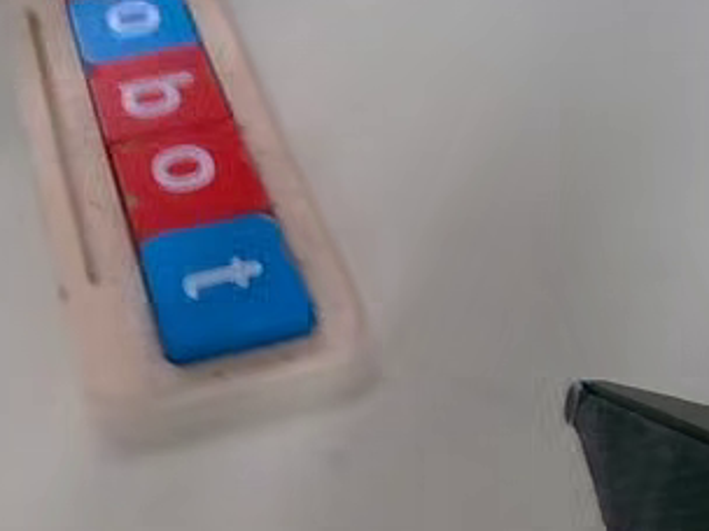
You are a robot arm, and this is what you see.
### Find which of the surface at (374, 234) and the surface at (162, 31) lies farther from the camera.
The surface at (162, 31)

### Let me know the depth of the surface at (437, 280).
20.7 centimetres

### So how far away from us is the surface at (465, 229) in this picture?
21.7 centimetres

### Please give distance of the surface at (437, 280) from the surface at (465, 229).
1.7 centimetres

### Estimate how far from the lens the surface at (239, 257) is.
20.8 centimetres

